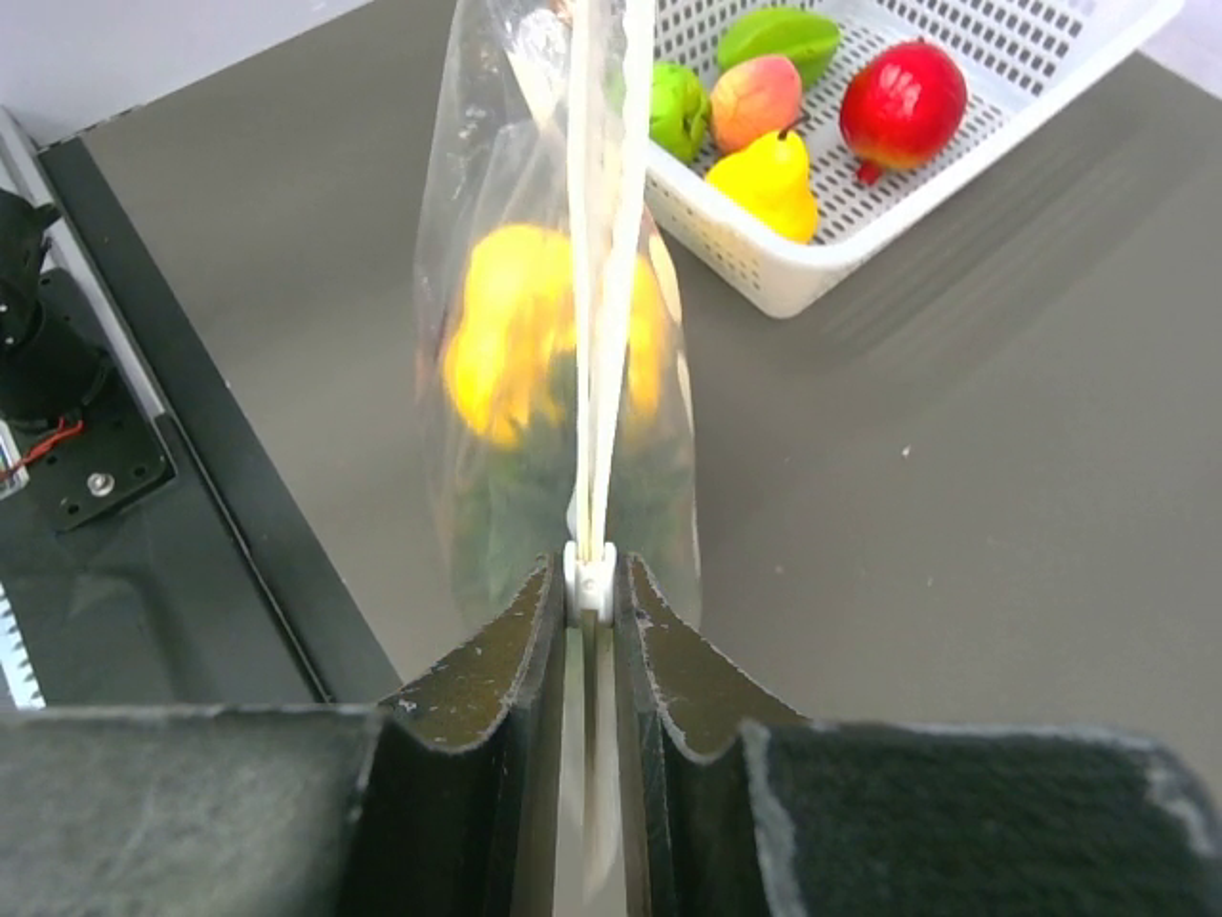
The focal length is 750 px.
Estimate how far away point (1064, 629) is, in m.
0.39
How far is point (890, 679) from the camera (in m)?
0.38
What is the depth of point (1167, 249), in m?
0.49
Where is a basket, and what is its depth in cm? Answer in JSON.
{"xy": [1028, 56], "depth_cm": 52.9}
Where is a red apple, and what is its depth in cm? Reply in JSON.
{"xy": [905, 100], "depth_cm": 46.3}
